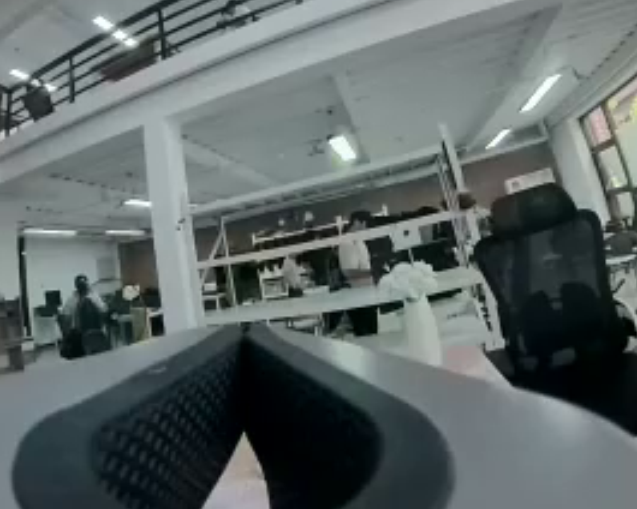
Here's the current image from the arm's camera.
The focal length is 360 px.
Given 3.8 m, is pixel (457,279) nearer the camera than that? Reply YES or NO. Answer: YES
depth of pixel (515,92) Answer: ~3.91 m
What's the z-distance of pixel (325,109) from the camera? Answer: ~3.77 m
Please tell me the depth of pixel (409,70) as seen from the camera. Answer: ~3.19 m
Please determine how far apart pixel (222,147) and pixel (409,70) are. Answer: ~2.46 m
